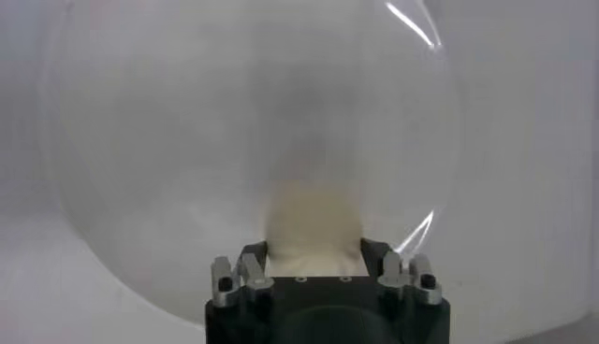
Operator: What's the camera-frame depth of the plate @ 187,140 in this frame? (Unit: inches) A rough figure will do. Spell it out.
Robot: nine inches
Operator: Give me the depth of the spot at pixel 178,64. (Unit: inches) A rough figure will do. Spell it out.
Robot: nine inches
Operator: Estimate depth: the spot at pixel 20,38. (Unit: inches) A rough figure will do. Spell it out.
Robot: eight inches
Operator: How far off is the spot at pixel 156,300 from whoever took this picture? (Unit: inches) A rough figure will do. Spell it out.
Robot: nine inches
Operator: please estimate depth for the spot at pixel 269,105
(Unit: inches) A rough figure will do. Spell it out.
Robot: ten inches
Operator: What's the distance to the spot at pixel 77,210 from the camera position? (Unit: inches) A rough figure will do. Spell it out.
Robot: eight inches
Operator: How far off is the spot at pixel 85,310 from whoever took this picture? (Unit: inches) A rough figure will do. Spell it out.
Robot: nine inches
